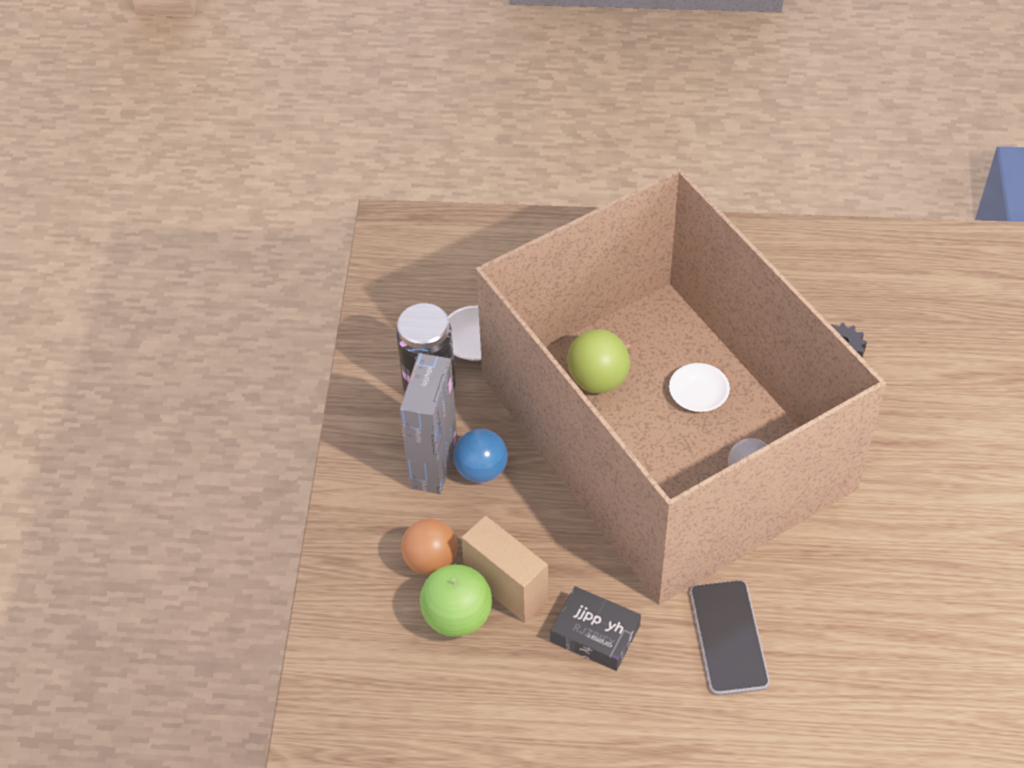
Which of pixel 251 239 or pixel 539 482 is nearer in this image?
pixel 539 482

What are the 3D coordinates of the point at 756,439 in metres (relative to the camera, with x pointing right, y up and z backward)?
(0.300, -0.068, -2.047)

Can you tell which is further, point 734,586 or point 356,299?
point 356,299

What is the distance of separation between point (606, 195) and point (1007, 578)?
165.7cm

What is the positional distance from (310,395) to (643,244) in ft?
3.860

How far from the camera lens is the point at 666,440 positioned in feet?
6.921

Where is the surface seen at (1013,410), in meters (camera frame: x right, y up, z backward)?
(0.640, -0.034, -2.129)

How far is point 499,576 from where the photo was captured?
6.322ft

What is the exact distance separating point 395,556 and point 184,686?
947 mm

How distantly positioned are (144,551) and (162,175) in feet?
3.042

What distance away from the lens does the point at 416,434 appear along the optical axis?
77.77 inches

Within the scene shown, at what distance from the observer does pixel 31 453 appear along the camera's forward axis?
3110 mm

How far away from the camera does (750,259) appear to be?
2027 mm

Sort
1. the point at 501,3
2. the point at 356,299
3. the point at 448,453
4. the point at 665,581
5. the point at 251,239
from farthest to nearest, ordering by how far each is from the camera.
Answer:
the point at 501,3, the point at 251,239, the point at 356,299, the point at 448,453, the point at 665,581

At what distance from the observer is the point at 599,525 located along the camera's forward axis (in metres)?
2.032

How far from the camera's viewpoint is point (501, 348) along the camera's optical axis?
6.739 feet

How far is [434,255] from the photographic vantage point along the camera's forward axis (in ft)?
7.567
